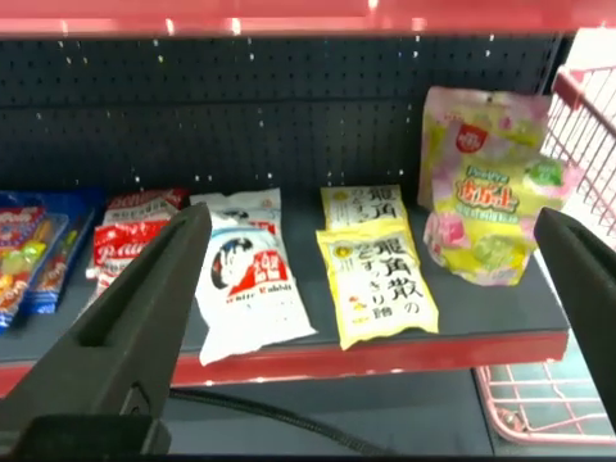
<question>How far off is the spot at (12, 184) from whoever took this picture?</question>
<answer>0.684 metres</answer>
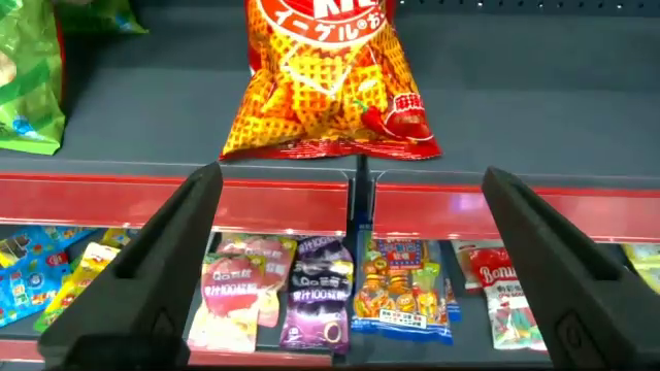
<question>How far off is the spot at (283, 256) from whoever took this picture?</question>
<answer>0.591 metres</answer>
